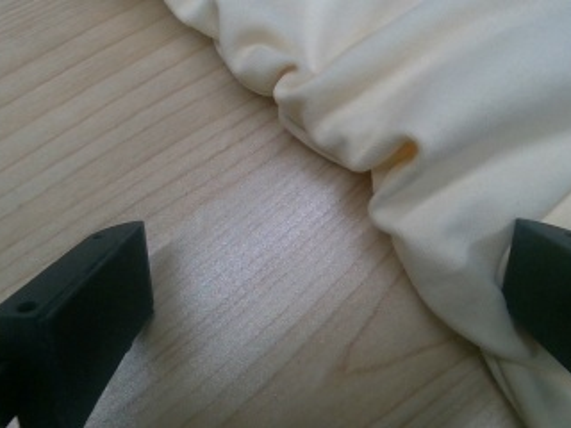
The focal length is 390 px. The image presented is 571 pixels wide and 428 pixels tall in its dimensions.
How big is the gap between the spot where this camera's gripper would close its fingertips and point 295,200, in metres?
0.01

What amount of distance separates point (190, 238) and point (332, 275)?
0.04m

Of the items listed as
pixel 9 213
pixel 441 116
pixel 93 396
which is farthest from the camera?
pixel 9 213

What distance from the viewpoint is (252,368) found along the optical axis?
95mm

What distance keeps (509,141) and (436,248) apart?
0.03 meters

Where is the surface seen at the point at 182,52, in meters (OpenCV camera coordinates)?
(-0.033, -0.053, 0.126)

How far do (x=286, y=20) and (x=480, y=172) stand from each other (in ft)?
0.21

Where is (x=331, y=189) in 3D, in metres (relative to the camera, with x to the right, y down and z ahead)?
(0.013, -0.007, 0.110)

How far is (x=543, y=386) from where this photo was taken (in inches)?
3.20

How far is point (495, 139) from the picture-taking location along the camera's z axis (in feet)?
0.29

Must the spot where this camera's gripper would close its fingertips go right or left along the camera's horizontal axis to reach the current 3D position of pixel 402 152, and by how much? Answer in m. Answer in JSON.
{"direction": "right", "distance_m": 0.019}

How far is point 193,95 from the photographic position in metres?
0.12

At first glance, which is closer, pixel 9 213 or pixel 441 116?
pixel 441 116

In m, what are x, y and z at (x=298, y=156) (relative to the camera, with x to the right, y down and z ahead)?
(0.004, -0.017, 0.114)

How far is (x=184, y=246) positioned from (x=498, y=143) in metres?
0.08

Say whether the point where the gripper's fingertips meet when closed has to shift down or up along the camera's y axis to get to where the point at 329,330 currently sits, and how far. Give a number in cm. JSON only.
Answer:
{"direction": "down", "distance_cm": 2.2}

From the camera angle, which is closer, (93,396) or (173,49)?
(93,396)

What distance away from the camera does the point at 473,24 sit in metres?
0.09

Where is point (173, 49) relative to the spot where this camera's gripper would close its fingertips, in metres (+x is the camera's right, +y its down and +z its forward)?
(-0.046, -0.062, 0.013)

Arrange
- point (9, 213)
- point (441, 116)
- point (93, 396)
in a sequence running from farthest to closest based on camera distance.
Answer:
1. point (9, 213)
2. point (441, 116)
3. point (93, 396)

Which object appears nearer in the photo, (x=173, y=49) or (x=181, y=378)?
(x=181, y=378)

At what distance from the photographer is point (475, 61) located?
9.0 cm

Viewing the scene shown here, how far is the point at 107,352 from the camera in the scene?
71mm

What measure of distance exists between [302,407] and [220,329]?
27 millimetres

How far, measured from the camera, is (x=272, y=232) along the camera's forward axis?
0.348 feet

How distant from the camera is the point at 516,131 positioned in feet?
0.29

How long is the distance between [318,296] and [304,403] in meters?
0.03
